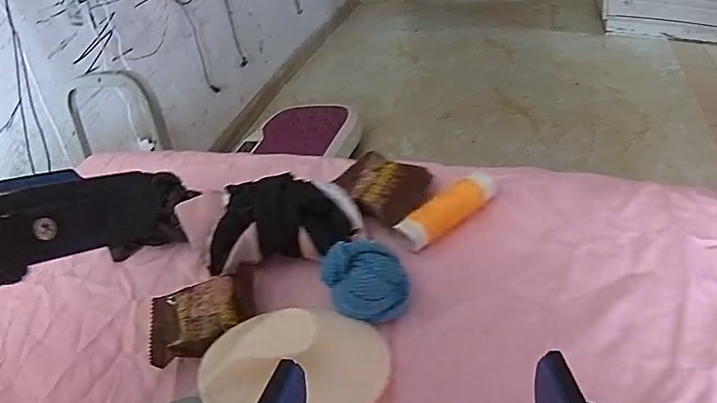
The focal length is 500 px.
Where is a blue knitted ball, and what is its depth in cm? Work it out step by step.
Position in the image: (366, 280)
Opposite edges: (324, 281), (409, 281)
Size in pixels = 409 − 324 = 85 px
Physical size ≈ 3.6 cm
Depth = focal length × physical size ÷ size in pixels = 500 × 3.6 ÷ 85 = 21.2 cm
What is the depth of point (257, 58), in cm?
187.5
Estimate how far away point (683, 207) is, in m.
0.223
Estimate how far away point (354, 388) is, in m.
0.180
